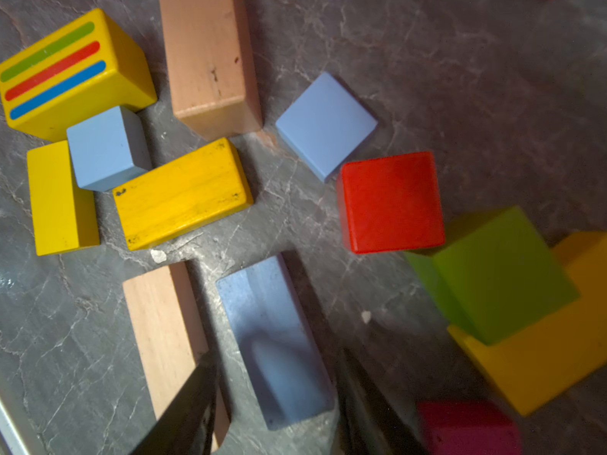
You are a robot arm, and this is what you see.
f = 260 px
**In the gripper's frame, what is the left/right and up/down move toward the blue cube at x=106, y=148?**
left 3.1 in / up 2.4 in

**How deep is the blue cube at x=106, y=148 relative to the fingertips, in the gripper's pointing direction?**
about 2.3 in

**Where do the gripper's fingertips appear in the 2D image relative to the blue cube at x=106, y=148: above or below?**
below

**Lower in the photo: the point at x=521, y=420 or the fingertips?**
the point at x=521, y=420

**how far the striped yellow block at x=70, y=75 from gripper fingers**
about 5.5 in

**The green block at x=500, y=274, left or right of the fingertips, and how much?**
right 2.7 in

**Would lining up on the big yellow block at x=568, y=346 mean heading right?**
yes

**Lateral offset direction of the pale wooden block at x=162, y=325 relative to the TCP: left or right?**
left

